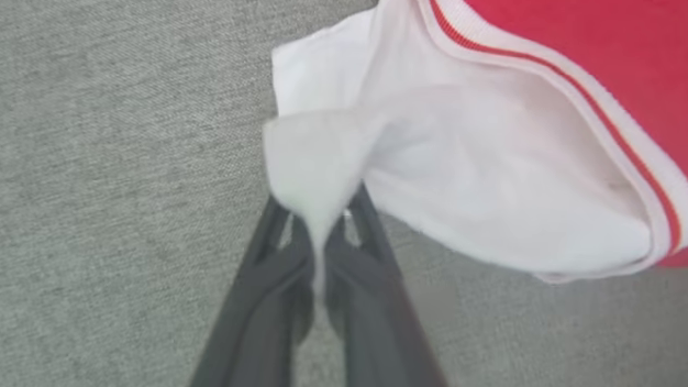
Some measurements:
I'm trying to figure out if the spot at pixel (661, 181) or the spot at pixel (344, 86) is closer to the camera. Which?
a: the spot at pixel (661, 181) b: the spot at pixel (344, 86)
Answer: a
Please give distance of the spot at pixel (661, 181) from the spot at pixel (215, 133).
a: 19.0 centimetres b: 8.0 centimetres c: 29.3 centimetres d: 12.3 centimetres
Answer: d
For this image, determine the depth of the spot at pixel (247, 95).
a: 33.5 centimetres b: 16.7 centimetres
Answer: b
What is the distance between the camera and the spot at pixel (373, 62)?
a: 16.0 centimetres b: 4.1 centimetres c: 8.1 centimetres
Answer: a
If you measured straight from the spot at pixel (344, 86) to the spot at pixel (247, 95) with a ruler, what would you get?
a: 1.7 centimetres b: 3.1 centimetres
Answer: b
